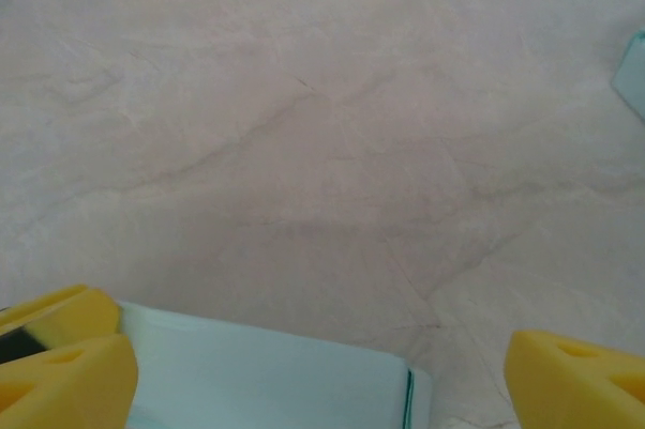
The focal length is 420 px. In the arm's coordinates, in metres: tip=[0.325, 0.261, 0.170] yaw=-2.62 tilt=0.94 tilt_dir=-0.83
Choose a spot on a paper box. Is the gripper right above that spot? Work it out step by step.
Paper box: at (264, 387)
Where the gripper would land: (366, 368)
Offset right in the picture: about -0.037 m
Offset up in the picture: about -0.005 m
Picture right, in the arm's axes = (cos(yaw), sin(yaw)) = (cos(-2.62), sin(-2.62)) = (-0.867, -0.498)
Picture up, in the arm's axes = (-sin(yaw), cos(yaw)) = (0.498, -0.867)
Move = offset right * picture right + offset up * picture up = -0.037 * (-0.867, -0.498) + (-0.005) * (0.498, -0.867) = (0.030, 0.023) m
Target = tip + move = (0.325, 0.261) + (0.030, 0.023) = (0.355, 0.284) m
Distance to move = sqrt(0.030^2 + 0.023^2) = 0.038 m
Lined up (within 0.02 m)? 0.038 >= 0.02, so no
